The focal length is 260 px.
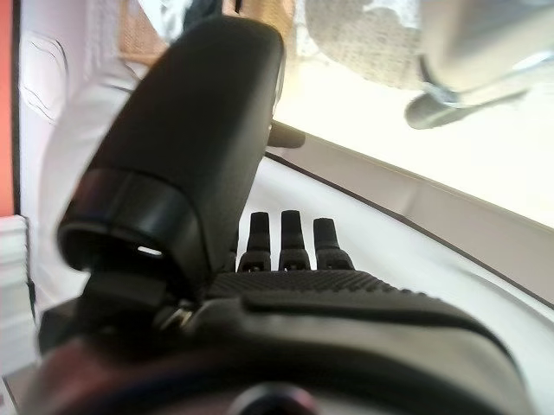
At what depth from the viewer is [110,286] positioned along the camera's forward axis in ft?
0.175

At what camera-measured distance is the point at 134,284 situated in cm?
5.4

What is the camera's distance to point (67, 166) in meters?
0.533

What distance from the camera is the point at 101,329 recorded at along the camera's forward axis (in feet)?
0.173

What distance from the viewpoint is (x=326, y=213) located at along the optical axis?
371 millimetres

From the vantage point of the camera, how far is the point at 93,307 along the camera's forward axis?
5.2cm
